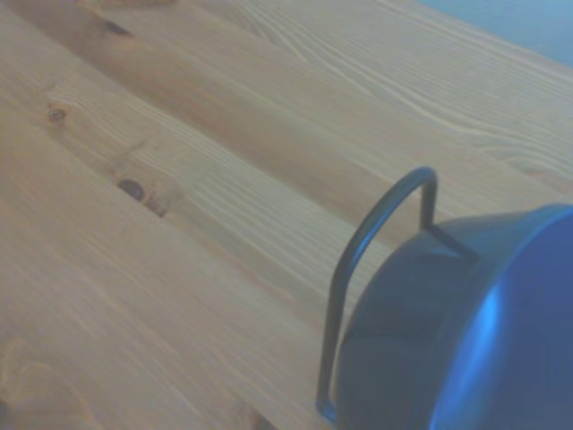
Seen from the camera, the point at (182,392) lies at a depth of 0.256 m.
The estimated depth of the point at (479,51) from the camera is 0.342 m.
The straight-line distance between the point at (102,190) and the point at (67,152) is 0.038 m.
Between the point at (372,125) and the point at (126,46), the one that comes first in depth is the point at (372,125).
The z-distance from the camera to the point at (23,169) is 0.329 m.
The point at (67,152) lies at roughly 0.332 m from the camera.
